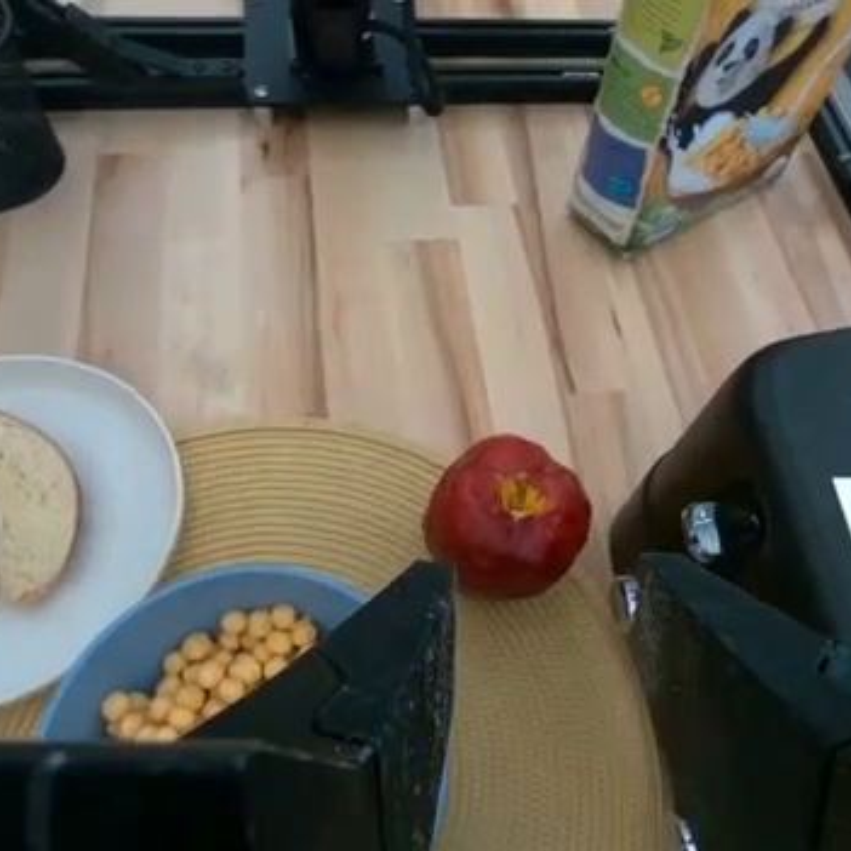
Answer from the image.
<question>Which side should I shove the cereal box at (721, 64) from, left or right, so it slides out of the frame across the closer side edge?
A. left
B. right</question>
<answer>A. left</answer>
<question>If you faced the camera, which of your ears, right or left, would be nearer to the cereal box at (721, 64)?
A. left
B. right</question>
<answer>A. left</answer>
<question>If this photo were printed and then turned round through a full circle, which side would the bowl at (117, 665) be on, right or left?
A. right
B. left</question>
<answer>B. left</answer>
